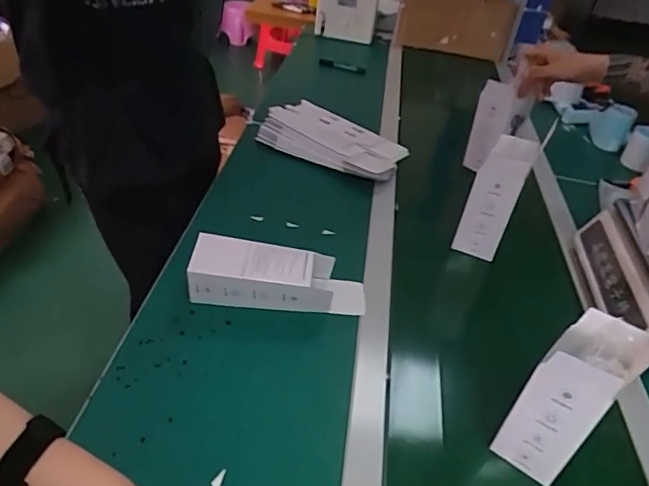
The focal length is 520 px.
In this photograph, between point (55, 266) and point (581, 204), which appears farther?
point (55, 266)

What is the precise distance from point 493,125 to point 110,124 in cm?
73.4

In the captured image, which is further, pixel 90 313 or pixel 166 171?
pixel 90 313

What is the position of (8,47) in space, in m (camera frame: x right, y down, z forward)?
(-1.193, -0.739, 1.947)

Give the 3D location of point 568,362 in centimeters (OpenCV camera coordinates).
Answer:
(22.4, 10.9, 47.2)

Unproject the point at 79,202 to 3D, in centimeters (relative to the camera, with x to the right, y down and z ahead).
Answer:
(-88.9, -14.7, 187.1)

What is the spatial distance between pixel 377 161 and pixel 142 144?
1.428ft

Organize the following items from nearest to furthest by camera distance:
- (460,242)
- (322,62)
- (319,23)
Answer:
(460,242) < (322,62) < (319,23)

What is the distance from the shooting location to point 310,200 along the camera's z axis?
3.625ft

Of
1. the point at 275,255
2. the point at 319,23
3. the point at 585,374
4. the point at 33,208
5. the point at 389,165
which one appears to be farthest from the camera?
the point at 33,208

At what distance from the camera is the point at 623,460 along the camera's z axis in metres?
0.569

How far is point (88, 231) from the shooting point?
1.956m

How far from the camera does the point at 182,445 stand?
64.3 cm

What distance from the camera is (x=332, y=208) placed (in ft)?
3.534

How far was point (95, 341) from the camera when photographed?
2.047m

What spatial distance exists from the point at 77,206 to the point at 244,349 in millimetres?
1516

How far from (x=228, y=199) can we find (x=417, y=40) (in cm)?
80.3

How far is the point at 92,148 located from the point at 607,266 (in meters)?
0.836

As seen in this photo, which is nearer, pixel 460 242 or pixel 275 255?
pixel 275 255

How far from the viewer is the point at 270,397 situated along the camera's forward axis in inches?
25.92

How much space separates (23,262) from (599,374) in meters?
2.031

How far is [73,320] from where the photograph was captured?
203.0cm

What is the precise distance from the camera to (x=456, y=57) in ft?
5.448
